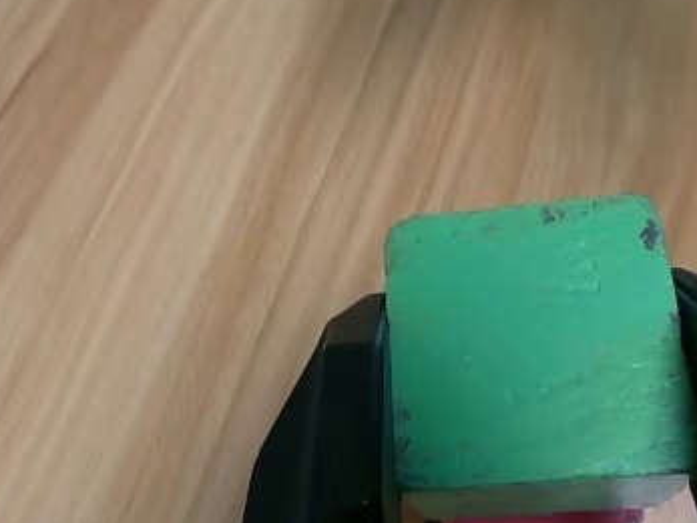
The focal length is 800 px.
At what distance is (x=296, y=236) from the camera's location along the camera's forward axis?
0.232 meters

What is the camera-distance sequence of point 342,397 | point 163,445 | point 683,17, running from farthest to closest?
point 683,17, point 163,445, point 342,397

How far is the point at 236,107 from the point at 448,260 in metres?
0.148

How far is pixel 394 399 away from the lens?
117 millimetres

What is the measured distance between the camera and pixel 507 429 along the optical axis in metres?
0.112

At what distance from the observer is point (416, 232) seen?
12.7 centimetres

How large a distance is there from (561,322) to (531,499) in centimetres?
2.8

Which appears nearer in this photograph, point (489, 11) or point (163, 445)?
point (163, 445)

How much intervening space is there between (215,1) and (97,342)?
124 mm

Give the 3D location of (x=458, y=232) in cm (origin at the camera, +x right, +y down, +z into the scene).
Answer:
(1.8, -0.5, 12.6)

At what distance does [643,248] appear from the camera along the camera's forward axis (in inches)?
4.66

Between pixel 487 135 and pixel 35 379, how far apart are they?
0.478ft

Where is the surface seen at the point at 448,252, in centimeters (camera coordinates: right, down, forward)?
(1.6, -0.1, 12.5)

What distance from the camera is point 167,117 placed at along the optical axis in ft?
0.837

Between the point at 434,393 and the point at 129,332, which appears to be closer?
the point at 434,393

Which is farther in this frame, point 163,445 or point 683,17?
point 683,17

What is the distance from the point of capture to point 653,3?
25.5 cm

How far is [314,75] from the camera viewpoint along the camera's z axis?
257 mm

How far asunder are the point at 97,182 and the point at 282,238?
2.39 inches

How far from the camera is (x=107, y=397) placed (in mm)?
215

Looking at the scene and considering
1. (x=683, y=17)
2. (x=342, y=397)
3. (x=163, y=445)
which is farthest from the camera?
(x=683, y=17)

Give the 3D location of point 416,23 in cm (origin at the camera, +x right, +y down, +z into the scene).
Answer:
(2.3, -7.9, 26.2)
